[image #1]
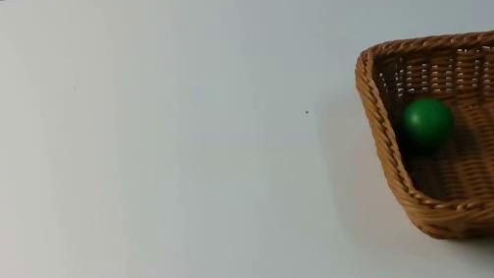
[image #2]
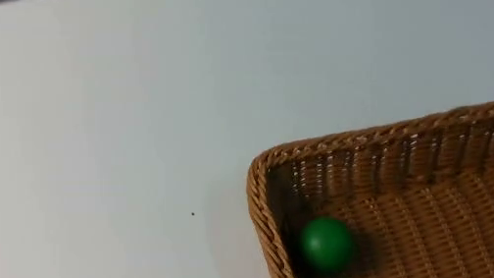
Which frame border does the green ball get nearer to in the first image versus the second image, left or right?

right

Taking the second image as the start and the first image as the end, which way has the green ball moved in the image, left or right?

right

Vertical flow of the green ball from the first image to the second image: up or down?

down

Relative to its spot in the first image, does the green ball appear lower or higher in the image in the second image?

lower

